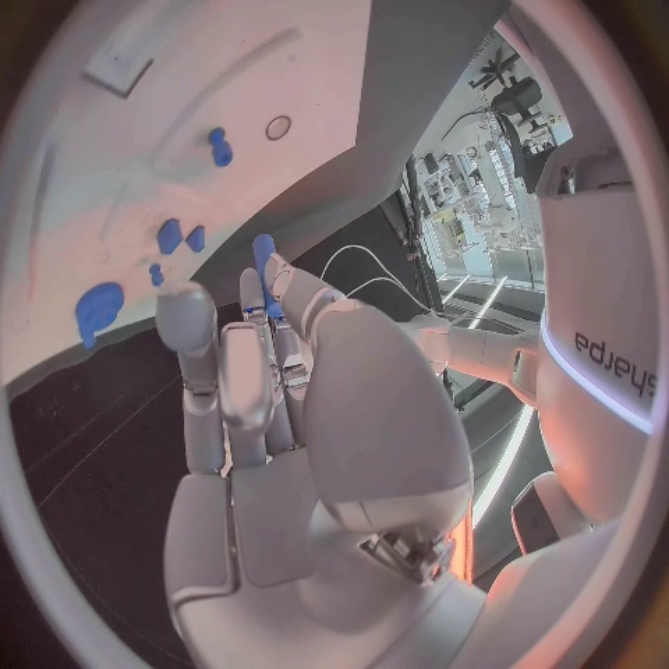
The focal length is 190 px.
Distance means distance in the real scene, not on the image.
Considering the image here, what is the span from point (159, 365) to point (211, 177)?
82.5 cm

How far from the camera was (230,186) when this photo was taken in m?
0.144

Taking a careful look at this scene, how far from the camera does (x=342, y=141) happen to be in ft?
0.583

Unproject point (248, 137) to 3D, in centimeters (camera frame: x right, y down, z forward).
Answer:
(-6.0, -12.0, 10.5)

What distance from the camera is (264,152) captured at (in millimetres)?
131

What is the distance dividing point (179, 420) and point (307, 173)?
874 millimetres

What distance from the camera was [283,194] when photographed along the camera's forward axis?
0.735 feet

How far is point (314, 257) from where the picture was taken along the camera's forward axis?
0.625 meters

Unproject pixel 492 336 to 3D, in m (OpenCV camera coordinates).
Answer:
(0.362, 0.004, 0.317)

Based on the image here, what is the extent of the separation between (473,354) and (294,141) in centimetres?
44.5

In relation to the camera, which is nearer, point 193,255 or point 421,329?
point 193,255

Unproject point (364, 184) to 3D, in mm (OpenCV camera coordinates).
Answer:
(78, -254, 345)

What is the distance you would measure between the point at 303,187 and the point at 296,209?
5.9 cm

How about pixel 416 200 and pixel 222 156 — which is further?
pixel 416 200

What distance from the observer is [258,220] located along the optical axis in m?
0.249

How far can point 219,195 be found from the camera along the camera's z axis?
14.5 centimetres

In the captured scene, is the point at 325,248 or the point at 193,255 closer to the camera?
the point at 193,255

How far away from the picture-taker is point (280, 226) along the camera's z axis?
1.049ft

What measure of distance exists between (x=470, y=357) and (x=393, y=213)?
532 millimetres

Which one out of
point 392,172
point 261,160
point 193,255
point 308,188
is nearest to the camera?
point 261,160

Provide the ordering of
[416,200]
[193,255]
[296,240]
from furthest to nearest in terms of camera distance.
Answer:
[416,200] → [296,240] → [193,255]

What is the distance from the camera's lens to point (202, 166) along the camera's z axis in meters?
0.102

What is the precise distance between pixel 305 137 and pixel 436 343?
408mm
